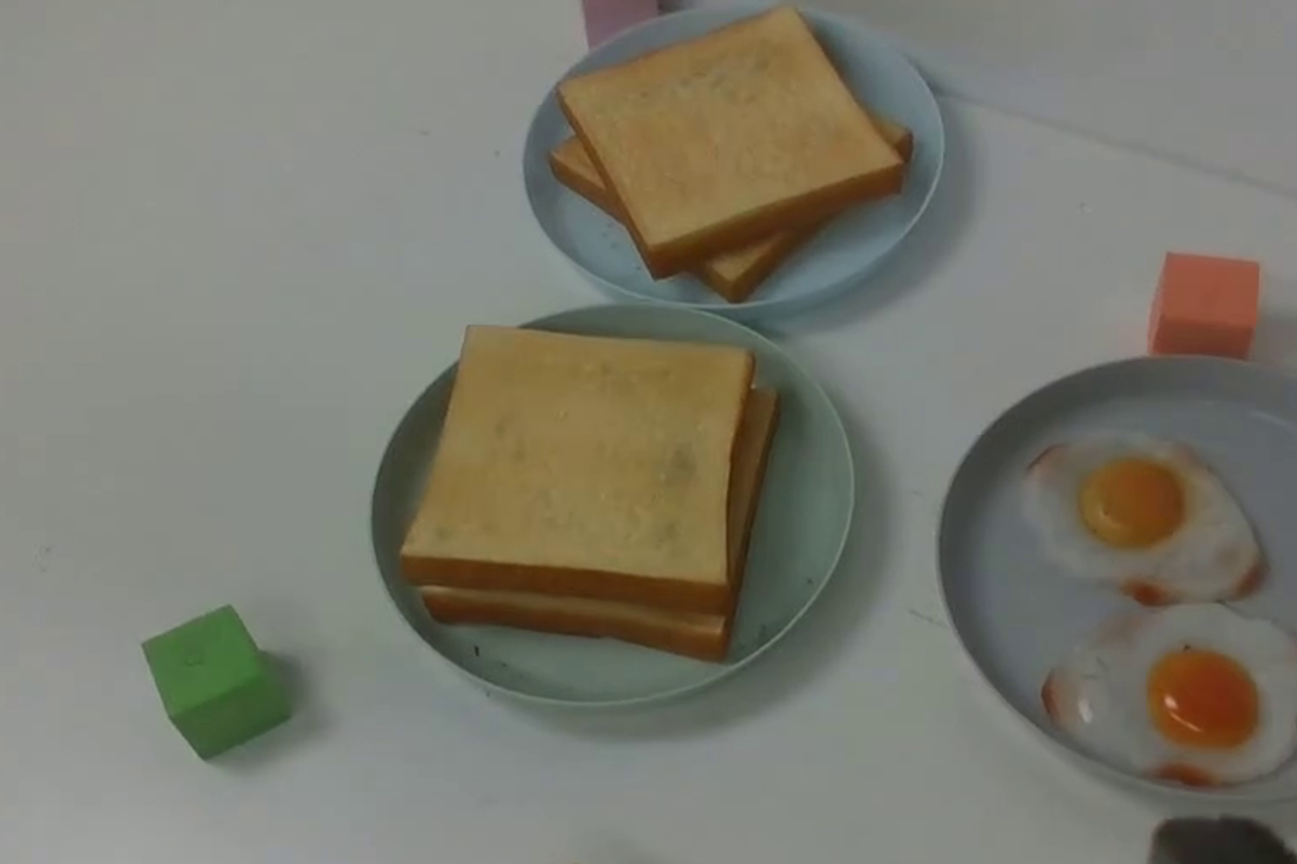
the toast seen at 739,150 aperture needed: 11.5 cm
